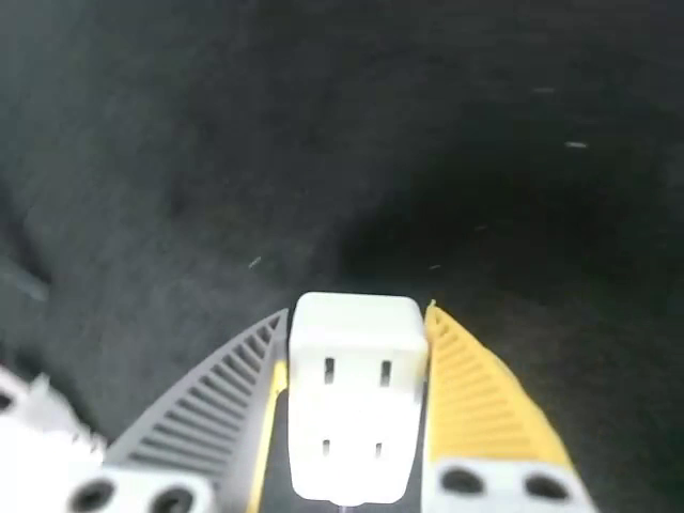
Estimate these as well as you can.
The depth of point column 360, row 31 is 4.8 inches.
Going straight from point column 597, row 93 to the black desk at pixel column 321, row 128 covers 2.7 inches.
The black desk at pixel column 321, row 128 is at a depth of 5.1 inches.
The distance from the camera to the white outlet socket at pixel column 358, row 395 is 4.6 inches.
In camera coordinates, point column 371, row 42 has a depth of 4.8 inches.
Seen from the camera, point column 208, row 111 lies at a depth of 5.3 inches.
